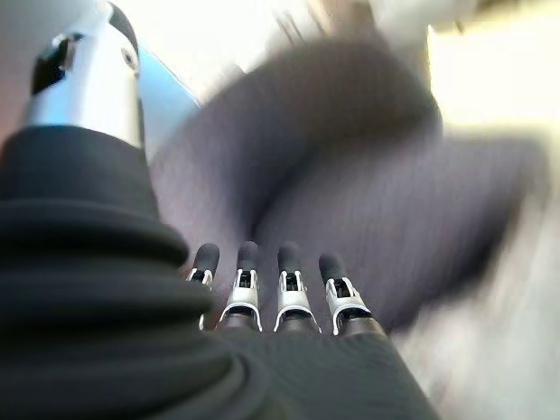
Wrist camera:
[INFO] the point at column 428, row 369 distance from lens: 37.2 centimetres.
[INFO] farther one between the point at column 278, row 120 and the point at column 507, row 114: The point at column 278, row 120.
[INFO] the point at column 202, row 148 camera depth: 88.0 centimetres.
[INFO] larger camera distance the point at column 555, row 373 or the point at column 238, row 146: The point at column 238, row 146.
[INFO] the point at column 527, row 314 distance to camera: 37.0 centimetres.
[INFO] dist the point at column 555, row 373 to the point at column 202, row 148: 85.6 centimetres.
